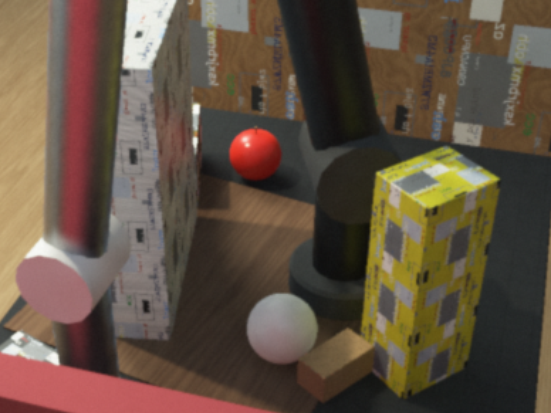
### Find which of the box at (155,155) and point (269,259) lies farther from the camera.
Point (269,259)

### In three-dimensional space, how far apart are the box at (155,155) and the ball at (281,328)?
Approx. 199 mm

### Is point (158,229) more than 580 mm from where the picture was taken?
Yes

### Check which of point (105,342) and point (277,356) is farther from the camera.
Point (277,356)

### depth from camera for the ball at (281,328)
Approx. 883 mm

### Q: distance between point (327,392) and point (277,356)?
Approx. 56 mm

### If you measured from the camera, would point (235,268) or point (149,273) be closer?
Point (149,273)

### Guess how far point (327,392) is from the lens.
Approx. 877 mm

